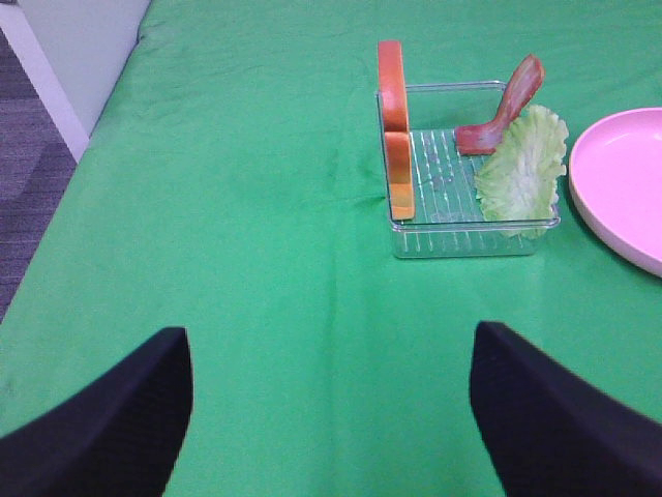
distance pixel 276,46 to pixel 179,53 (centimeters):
13
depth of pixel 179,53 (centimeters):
67
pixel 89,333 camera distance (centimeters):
41
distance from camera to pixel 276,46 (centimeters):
68
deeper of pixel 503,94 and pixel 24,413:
pixel 503,94
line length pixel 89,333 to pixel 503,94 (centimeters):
44
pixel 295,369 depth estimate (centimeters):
38
